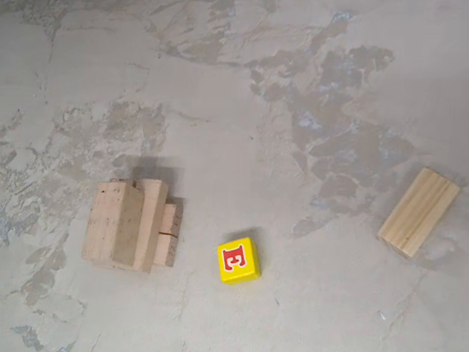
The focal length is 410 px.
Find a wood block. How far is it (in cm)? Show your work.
Pixel: (431, 192)
Edge pixels: (393, 246), (443, 177)
Size in the image = sqrt((443 - 393)**2 + (246 - 177)**2) = 85 px
Actual size ~ 6.0 cm
Depth = focal length * actual size / size in the image = 410 * 6.0 / 85 = 28.9 cm
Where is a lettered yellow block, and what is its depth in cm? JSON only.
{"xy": [236, 254], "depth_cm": 32.2}
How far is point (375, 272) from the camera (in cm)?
30.7
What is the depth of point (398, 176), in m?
0.321
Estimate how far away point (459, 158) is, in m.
0.311
